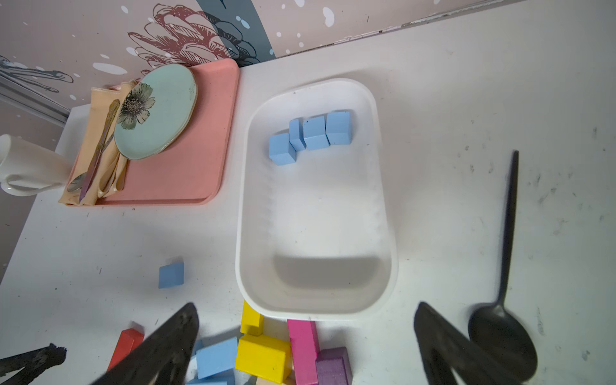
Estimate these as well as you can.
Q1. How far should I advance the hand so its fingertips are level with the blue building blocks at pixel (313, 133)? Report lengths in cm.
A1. 22.6 centimetres

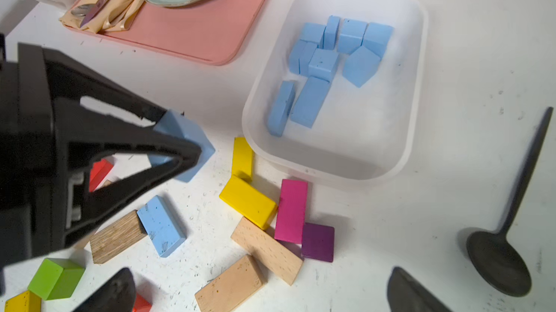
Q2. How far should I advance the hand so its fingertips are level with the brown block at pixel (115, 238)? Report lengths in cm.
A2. 14.4 centimetres

